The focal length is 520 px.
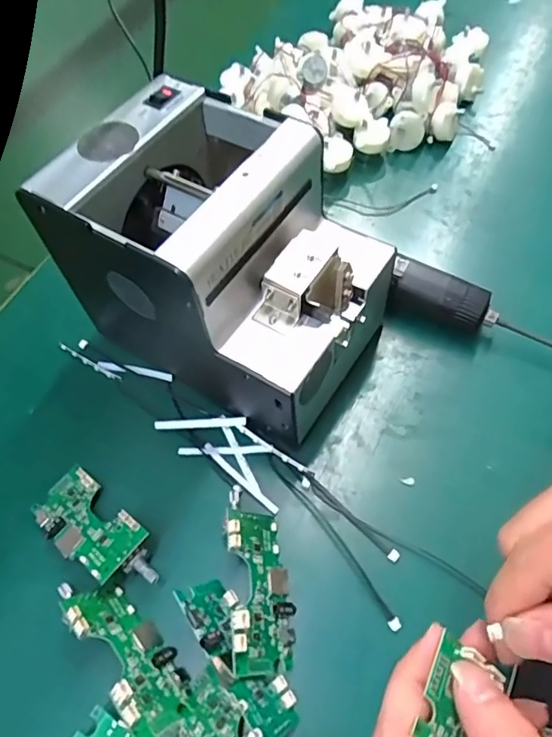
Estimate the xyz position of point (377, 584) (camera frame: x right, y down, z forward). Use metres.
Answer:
(0.059, 0.126, 0.305)

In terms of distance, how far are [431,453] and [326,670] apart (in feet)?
0.474

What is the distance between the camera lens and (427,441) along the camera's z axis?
349 millimetres

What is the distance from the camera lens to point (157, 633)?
0.301m

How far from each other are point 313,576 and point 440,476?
0.336ft

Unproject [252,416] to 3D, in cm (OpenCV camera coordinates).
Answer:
(-1.6, 3.2, 34.9)

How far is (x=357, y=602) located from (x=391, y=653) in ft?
0.100

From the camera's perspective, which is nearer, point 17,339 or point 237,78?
point 17,339

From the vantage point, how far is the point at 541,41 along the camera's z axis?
0.587 m

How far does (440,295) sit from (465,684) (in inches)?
10.05

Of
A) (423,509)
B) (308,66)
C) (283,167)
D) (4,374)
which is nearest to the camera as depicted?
(283,167)

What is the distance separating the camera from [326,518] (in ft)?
1.072

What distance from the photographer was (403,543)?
0.316m

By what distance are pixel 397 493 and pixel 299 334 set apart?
0.121 m

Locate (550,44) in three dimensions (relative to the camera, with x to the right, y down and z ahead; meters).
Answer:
(0.308, -0.363, 0.586)

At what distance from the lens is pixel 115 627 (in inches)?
11.44

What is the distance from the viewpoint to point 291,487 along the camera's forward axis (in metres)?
0.338

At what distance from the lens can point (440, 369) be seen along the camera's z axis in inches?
14.79

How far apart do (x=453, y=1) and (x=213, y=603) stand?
129.2cm

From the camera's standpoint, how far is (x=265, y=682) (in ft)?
0.903

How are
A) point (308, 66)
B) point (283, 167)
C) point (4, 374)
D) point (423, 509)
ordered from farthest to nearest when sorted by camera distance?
point (308, 66)
point (4, 374)
point (423, 509)
point (283, 167)

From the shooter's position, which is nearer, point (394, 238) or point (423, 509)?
point (423, 509)

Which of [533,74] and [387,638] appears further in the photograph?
[533,74]
